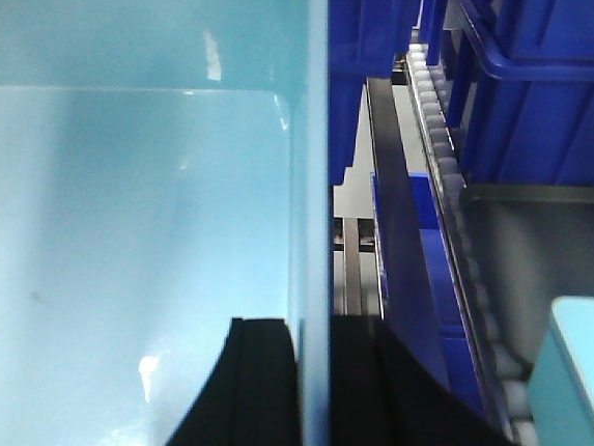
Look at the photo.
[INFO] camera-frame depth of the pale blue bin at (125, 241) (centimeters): 20.7
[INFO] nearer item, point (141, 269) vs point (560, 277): point (141, 269)
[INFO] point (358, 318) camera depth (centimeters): 10.6
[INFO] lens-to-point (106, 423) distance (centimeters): 18.5
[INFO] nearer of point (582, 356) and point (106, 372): point (106, 372)
